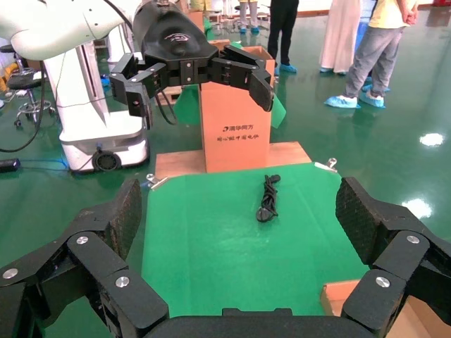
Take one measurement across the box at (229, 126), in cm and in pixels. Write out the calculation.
True size ~ 31.5 cm
Endpoints: (202, 127), (270, 125)
Size in the image = sqrt((270 - 202)**2 + (127 - 125)**2) = 68 px
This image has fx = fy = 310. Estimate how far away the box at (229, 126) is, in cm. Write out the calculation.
Depth = focal length * true size / size in the image = 310 * 31.5 / 68 = 143.6 cm
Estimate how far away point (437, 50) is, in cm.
365.0
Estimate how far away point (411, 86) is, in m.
2.829
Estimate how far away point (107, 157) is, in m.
1.756
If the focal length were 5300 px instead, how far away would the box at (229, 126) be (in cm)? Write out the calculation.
Depth = focal length * true size / size in the image = 5300 * 31.5 / 68 = 2455.1 cm
